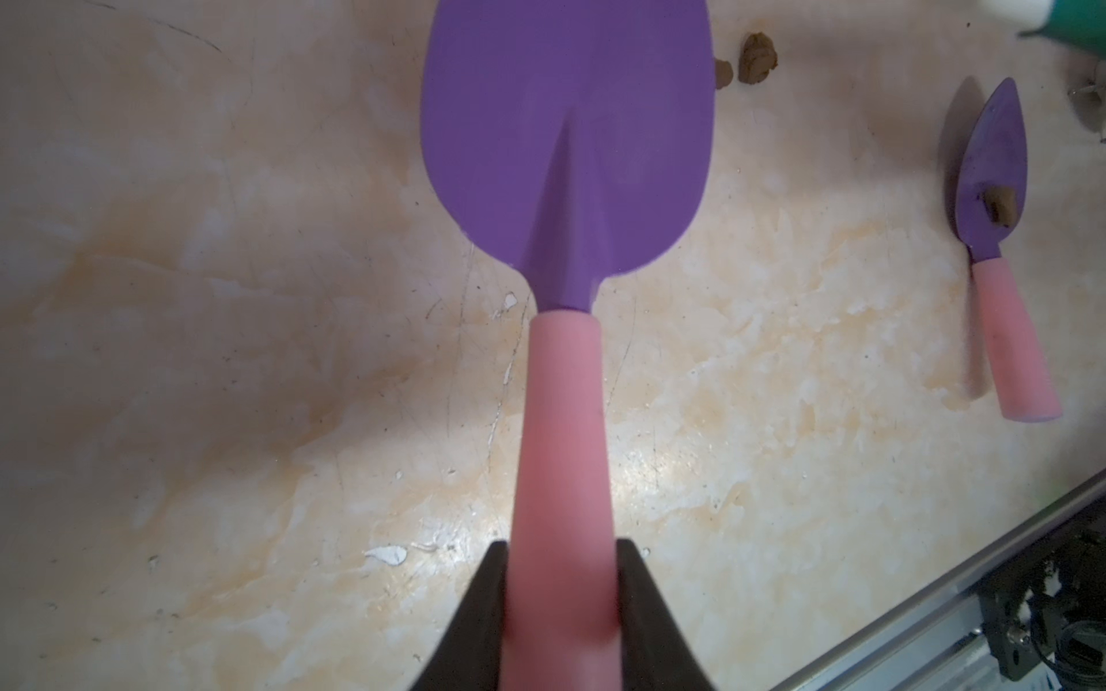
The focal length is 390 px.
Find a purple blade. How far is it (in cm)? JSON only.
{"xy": [570, 92], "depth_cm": 9.3}
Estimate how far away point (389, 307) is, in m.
0.172
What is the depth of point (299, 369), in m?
0.163
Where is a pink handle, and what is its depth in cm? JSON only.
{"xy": [1019, 370], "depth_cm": 24.9}
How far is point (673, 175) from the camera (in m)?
0.098
